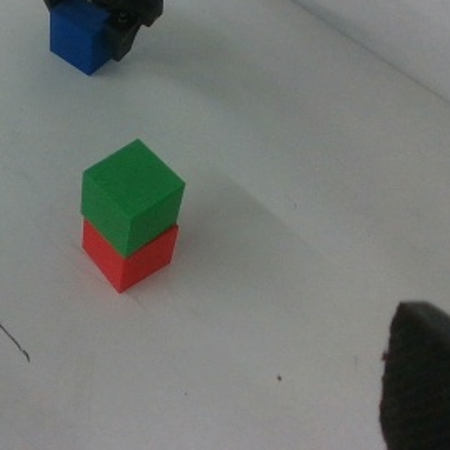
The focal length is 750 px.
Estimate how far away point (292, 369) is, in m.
0.535
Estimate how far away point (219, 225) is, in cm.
60.1
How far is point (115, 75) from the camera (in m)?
0.689
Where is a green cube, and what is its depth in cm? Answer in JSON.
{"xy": [130, 185], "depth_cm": 49.7}
